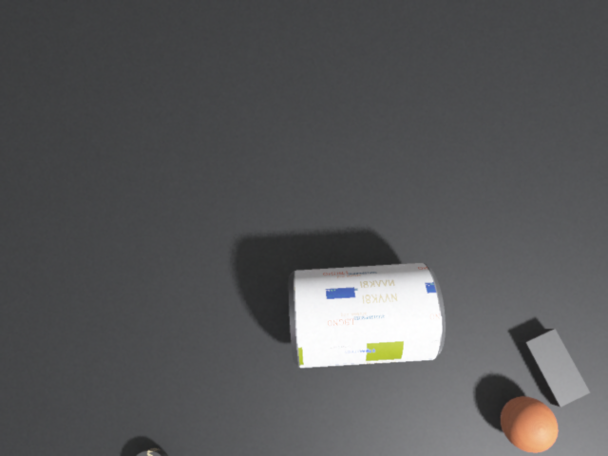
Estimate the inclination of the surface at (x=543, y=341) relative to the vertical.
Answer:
89 deg.
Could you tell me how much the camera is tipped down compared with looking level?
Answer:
77 deg.
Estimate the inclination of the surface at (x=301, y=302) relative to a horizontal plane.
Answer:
15 deg.
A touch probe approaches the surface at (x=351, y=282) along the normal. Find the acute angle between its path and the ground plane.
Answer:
52 deg.
